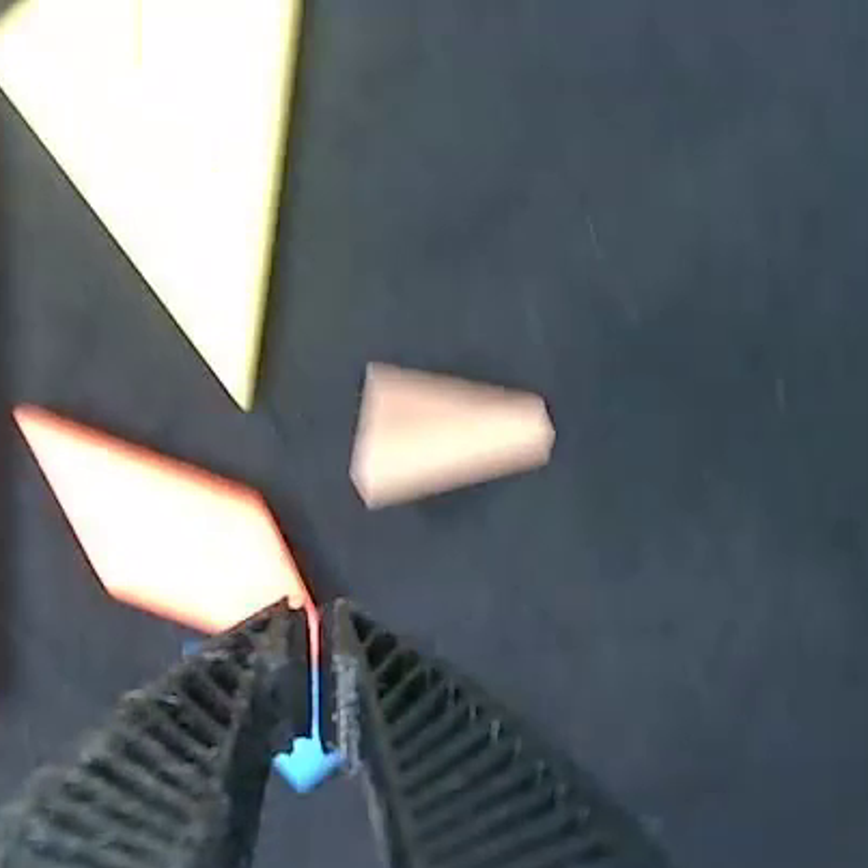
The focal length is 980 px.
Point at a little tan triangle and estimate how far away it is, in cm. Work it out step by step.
Pixel: (434, 431)
Edge pixels: (356, 432), (543, 464)
Size in the image = sqrt((543 - 356)^2 + (464 - 432)^2) = 190 px
Actual size: about 3.8 cm
Depth = focal length * actual size / size in the image = 980 * 3.8 / 190 = 19.6 cm
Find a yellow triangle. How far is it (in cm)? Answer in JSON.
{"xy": [156, 98], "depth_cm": 17.4}
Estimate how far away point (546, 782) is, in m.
0.097
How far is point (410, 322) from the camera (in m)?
0.187
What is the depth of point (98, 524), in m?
0.187
